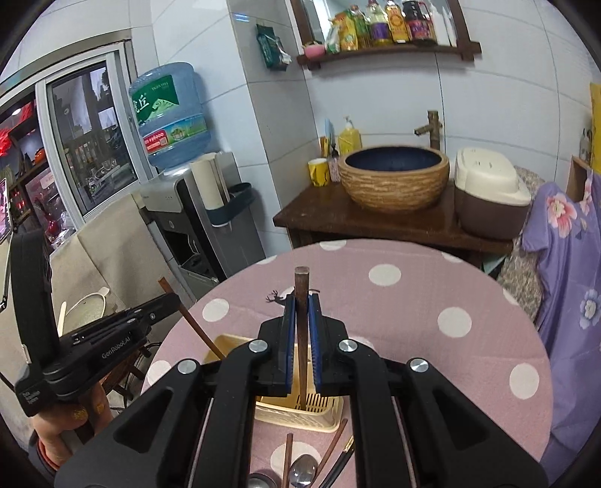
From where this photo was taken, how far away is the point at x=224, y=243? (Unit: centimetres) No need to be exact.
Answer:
The point at x=224, y=243 is at a depth of 85 cm.
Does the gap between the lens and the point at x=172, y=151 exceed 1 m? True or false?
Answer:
false
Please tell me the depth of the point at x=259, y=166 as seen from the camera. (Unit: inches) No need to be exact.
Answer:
The point at x=259, y=166 lies at roughly 31 in from the camera.
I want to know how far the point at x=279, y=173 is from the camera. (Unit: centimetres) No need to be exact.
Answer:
Measured from the camera, the point at x=279, y=173 is 83 cm away.
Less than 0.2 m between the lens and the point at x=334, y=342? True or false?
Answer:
true
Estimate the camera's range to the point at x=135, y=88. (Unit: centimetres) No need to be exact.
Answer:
In this image, the depth of the point at x=135, y=88 is roughly 49 cm.
